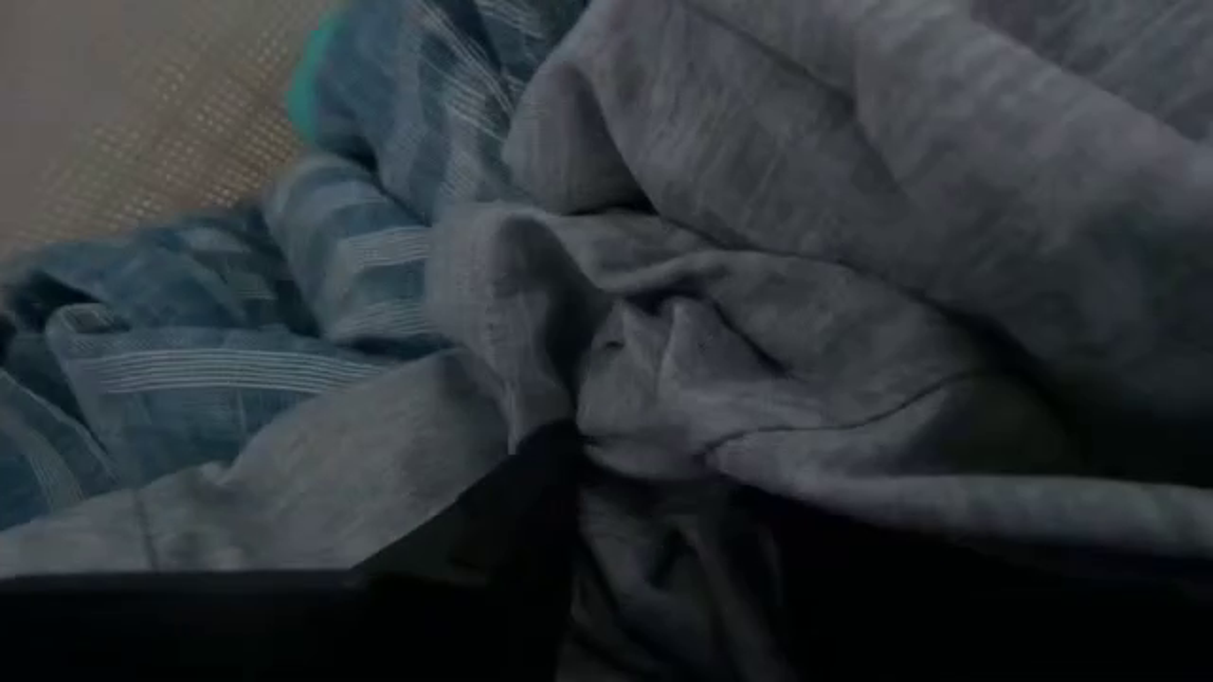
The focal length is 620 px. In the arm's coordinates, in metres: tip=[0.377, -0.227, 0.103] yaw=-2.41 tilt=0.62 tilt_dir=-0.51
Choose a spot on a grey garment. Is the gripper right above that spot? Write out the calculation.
Grey garment: at (760, 341)
Where the gripper would land: (668, 448)
Gap right in the image ~ 0.016 m
Gap up in the image ~ 0.014 m
Image right, in the arm's axes = (cos(yaw), sin(yaw)) = (cos(-2.41), sin(-2.41)) = (-0.744, -0.668)
Image up, in the arm's axes = (-sin(yaw), cos(yaw)) = (0.668, -0.744)
Move = gap right * image right + gap up * image up = 0.016 * (-0.744, -0.668) + 0.014 * (0.668, -0.744) = (-0.003, -0.021) m
New position = tip + move = (0.377, -0.227) + (-0.003, -0.021) = (0.374, -0.248) m
Length of the move = sqrt((-0.003)**2 + (-0.021)**2) = 0.021 m
Lined up (within 0.02 m)? 0.021 >= 0.02, so no
